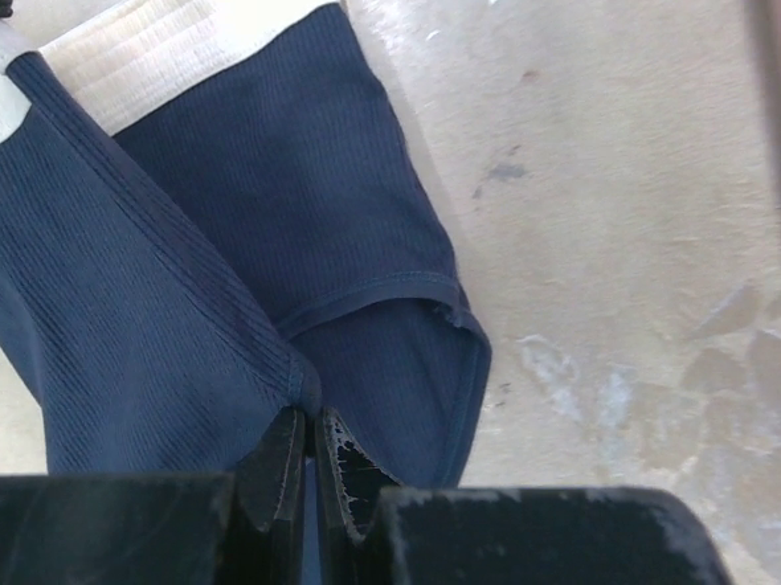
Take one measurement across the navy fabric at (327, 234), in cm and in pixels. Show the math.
Real size ≈ 14.2 cm
Opposite edges: (226, 71), (465, 456)
Apparent size = √((465 - 226)² + (456 - 71)²) = 453 px
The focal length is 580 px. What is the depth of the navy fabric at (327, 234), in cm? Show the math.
Distance = focal length × real size / apparent size = 580 × 14.2 / 453 = 18.2 cm
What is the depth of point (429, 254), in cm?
17.3
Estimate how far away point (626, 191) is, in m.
0.169
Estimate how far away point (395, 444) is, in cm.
17.8
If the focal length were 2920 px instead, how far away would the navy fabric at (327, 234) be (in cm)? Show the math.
Distance = focal length × real size / apparent size = 2920 × 14.2 / 453 = 91.5 cm
